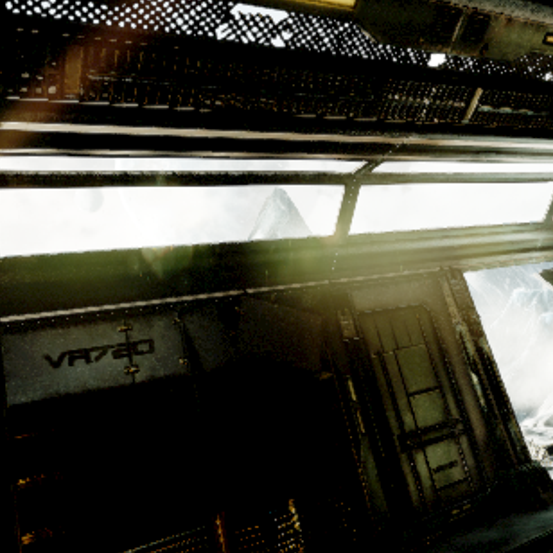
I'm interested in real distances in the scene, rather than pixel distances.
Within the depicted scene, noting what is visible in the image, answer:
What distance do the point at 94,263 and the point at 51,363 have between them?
2.95 ft

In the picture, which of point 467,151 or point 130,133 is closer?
point 130,133

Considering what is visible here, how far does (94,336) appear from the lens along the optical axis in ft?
16.3

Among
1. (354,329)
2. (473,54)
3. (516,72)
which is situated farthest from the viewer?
(354,329)

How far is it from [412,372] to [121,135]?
14.2 ft

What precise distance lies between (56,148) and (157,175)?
0.98 metres

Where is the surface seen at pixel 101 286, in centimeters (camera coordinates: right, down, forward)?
(-154, 7, 492)

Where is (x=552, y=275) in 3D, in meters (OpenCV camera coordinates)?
(4.45, -0.07, 9.72)

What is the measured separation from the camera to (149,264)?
200 inches

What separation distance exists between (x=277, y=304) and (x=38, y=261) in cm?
243

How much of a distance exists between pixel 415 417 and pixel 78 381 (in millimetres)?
3646

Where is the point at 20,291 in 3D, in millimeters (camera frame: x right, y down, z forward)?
(-2090, 109, 4553)

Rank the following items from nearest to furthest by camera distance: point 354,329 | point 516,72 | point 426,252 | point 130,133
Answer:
point 130,133, point 516,72, point 354,329, point 426,252

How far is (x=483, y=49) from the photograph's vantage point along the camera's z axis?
490 cm

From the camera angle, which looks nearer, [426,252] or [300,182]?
[300,182]

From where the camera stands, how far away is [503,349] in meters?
25.9

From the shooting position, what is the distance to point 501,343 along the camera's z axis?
26.2 meters

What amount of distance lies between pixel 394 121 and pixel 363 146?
37cm

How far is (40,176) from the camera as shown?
4.17 meters

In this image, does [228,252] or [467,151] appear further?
[467,151]

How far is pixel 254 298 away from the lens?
5.84 meters

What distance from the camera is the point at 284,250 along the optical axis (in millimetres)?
5830

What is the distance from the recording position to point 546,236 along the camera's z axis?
27.0 ft
